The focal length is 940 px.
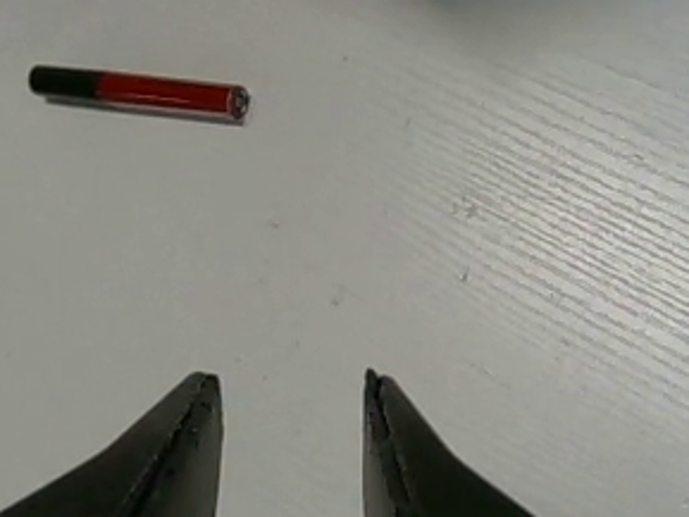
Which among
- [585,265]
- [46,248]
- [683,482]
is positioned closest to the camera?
[683,482]

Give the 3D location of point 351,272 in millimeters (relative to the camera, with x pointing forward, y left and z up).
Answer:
(336, -2, -5)

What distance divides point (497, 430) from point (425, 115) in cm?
11.4

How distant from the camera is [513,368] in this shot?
30.6 cm

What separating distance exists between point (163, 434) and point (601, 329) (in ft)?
0.696

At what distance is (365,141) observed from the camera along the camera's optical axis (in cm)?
34.4

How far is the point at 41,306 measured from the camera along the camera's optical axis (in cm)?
38.8

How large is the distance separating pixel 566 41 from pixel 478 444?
5.51 inches

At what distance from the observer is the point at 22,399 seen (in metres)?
0.382

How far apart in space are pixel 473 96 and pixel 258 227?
0.305 feet

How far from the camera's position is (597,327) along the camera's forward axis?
11.75 inches

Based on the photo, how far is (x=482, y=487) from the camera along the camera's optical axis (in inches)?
3.78

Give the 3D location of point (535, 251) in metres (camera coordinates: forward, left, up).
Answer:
(0.312, -0.063, 0.002)

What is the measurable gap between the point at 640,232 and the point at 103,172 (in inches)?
8.50

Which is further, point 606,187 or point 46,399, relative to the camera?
point 46,399

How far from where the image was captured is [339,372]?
1.082 ft

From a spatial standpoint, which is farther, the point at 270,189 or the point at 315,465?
the point at 270,189

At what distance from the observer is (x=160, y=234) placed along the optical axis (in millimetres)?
372

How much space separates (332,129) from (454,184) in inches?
2.10

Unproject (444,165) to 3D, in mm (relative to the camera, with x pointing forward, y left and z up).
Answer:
(331, -35, 32)

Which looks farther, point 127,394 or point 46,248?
point 46,248

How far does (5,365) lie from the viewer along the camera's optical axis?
0.389 m

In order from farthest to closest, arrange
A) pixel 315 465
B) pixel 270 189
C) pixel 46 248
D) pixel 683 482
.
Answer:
pixel 46 248, pixel 270 189, pixel 315 465, pixel 683 482
